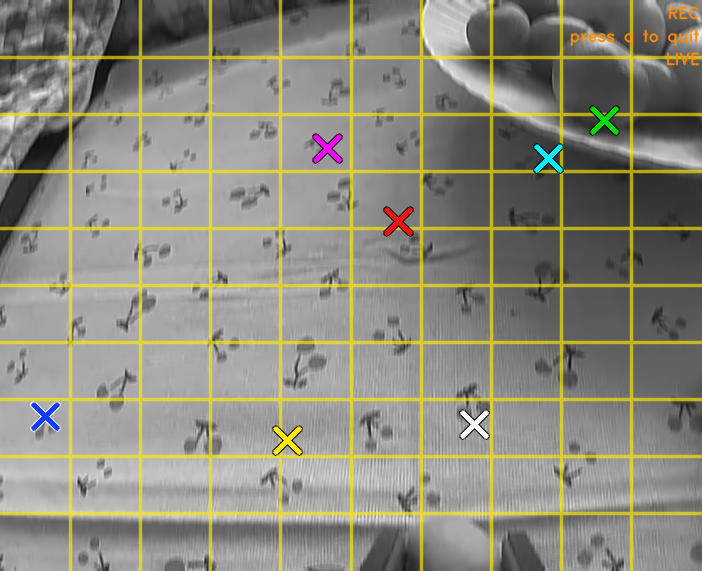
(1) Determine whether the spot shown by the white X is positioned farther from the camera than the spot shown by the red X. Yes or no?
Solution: no
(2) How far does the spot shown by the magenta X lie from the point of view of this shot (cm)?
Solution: Roughly 27.4 centimeters from the viewpoint.
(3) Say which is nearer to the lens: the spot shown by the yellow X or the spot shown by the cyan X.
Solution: the spot shown by the yellow X
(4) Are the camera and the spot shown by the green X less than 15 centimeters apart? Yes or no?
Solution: no
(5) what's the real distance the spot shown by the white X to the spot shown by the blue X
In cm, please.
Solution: Around 15.4 centimeters.
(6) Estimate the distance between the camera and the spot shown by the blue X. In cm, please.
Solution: Somewhere near 21.0 centimeters.
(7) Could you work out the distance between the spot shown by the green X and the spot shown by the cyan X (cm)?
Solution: That's roughly 4.0 centimeters.
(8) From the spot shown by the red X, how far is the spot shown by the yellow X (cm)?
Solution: Around 9.5 centimeters, point to point.
